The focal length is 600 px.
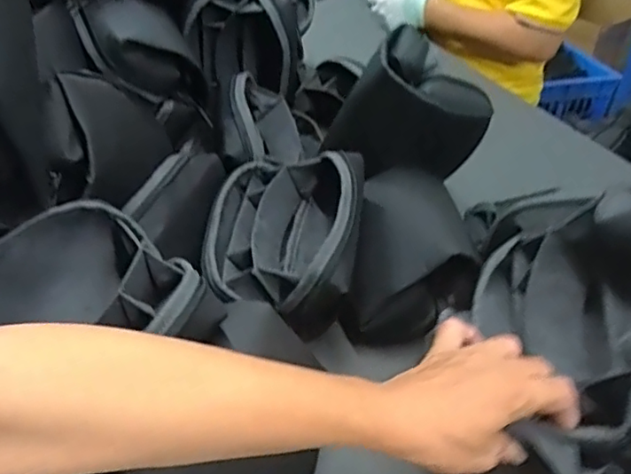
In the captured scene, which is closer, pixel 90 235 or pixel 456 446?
pixel 456 446

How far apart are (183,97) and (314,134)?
219 millimetres

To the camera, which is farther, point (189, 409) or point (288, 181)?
point (288, 181)

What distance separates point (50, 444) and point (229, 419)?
75 millimetres

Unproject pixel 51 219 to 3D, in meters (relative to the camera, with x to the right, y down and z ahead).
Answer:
(-0.189, -0.012, 0.421)

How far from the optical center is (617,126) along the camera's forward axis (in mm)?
1075

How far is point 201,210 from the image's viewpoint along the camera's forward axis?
0.569 meters

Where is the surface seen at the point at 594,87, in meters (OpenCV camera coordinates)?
(0.911, -0.489, 2.010)

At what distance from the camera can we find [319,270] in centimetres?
48.6

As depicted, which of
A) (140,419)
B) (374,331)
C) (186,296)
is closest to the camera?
(140,419)

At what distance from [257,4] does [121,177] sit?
361 mm

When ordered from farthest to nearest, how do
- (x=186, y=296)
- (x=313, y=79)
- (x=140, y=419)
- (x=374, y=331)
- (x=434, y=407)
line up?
(x=313, y=79) > (x=374, y=331) > (x=186, y=296) > (x=434, y=407) > (x=140, y=419)

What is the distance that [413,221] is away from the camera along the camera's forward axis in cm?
54.7

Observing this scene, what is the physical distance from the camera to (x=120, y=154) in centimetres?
50.4

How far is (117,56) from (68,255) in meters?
0.225

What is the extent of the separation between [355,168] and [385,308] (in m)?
0.141

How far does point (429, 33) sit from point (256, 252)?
34.78 inches

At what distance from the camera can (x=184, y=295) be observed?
1.253 ft

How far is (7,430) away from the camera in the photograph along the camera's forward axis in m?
0.220

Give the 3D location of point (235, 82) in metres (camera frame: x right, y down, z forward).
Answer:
(-0.091, -0.175, 0.674)

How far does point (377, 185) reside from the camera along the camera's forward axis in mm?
611

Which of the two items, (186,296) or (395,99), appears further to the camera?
(395,99)

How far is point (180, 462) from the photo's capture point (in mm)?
281
